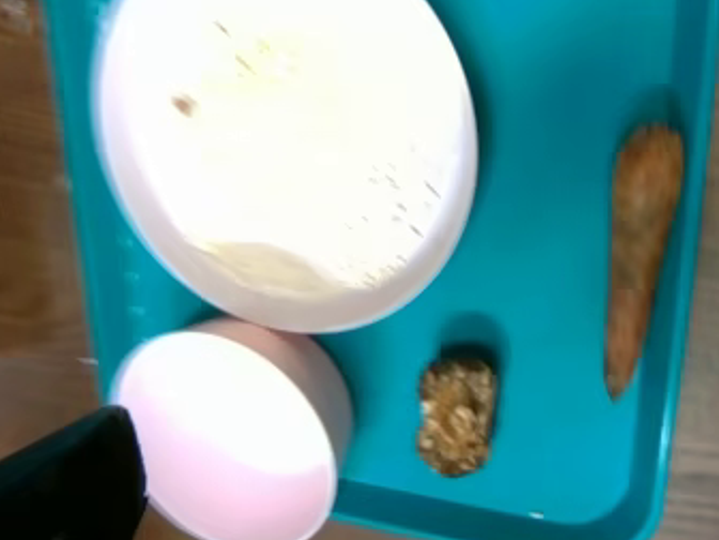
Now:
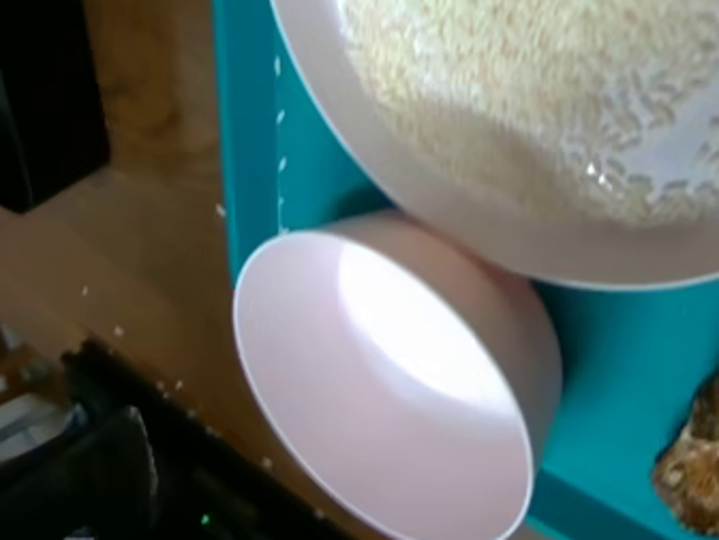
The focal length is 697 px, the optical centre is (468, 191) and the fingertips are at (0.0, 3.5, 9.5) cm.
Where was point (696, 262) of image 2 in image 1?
[398, 294]
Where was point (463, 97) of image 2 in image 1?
[253, 237]
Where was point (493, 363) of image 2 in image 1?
[298, 388]
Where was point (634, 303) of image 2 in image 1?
[381, 339]
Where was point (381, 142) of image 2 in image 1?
[207, 274]
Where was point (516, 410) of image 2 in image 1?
[317, 420]
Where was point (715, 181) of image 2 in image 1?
[400, 252]
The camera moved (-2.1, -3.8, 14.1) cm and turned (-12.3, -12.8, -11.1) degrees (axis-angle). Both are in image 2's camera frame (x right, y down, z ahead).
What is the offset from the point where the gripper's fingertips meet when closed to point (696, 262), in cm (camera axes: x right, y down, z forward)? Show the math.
Same point in image 1: (398, 294)
Lens distortion: small
With the camera's turn undone = (398, 294) rotated by (12.3, 12.8, 11.1) degrees = (550, 144)
Parallax in x = 550 - 696 = -146 px
Pixels from centre = 550 - 468 = 82 px
Depth = (focal length * move right - pixels from centre * move ahead) / parallax = (697 * (-2.1) - 82 * 14.1) / (-146) = (-1463.7 - 1156.2) / (-146) = -2619.9 / (-146) = 17.9 cm
Right of the camera = (x - centre x) * depth / focal length = (696 - 468) * 17.9 / 697 = 5.9 cm
Down from the camera = (y - centre y) * depth / focal length = (262 - 191) * 17.9 / 697 = 1.8 cm
From the fingertips = (right, down, depth) - fingertips = (5.9, 1.8, 17.9) - (0.0, 3.5, 9.5) = (5.9, -1.7, 8.4) cm
Is that point where the fingertips would close? no
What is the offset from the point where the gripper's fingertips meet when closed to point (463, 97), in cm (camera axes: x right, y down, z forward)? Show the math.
Same point in image 1: (253, 237)
Lens distortion: small
With the camera's turn undone = (253, 237) rotated by (12.3, 12.8, 11.1) degrees = (423, 62)
Parallax in x = 423 - 463 = -40 px
Pixels from centre = 423 - 468 = -45 px
Depth = (focal length * move right - pixels from centre * move ahead) / parallax = (697 * (-2.1) - (-45) * 14.1) / (-40) = (-1463.7 - (-634.5)) / (-40) = -829.2 / (-40) = 20.7 cm
Right of the camera = (x - centre x) * depth / focal length = (463 - 468) * 20.7 / 697 = -0.1 cm
Down from the camera = (y - centre y) * depth / focal length = (97 - 191) * 20.7 / 697 = -2.8 cm
From the fingertips = (right, down, depth) - fingertips = (-0.1, -2.8, 20.7) - (0.0, 3.5, 9.5) = (-0.1, -6.3, 11.2) cm
Is that point where the fingertips would close? no
